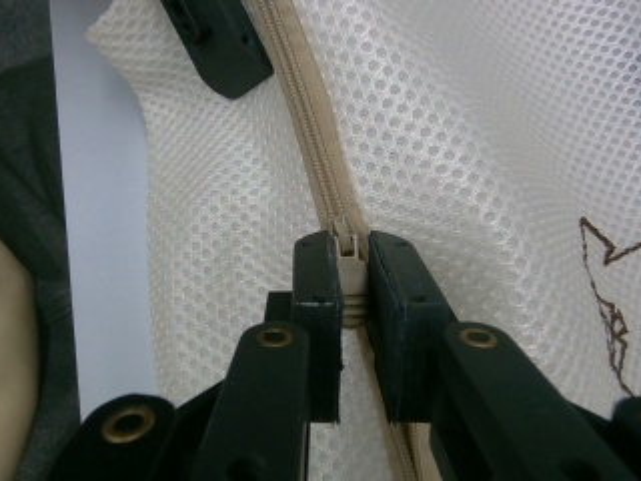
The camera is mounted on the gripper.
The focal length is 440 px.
quick check: pixel (195, 339) or pixel (381, 373) closer to cam?
pixel (381, 373)

Pixel (529, 49) or pixel (363, 447): which one is farther away from the camera?
pixel (529, 49)

How far back from the lens is pixel (155, 215) (cm)? A rough figure will do.
15 centimetres

Estimate the distance that separates pixel (363, 447) and pixel (381, 373). Answer in cm. A rough figure will do.
2 centimetres

Range to pixel (329, 211) (cm)? A rough figure will do.
10 centimetres

Tell me the distance from the viewpoint to pixel (521, 281). Answer in cm. A rough figure will do.
10 centimetres

What is the direct line distance between pixel (155, 215) and pixel (521, 281) (cm)? A rough figure will do.
12 centimetres

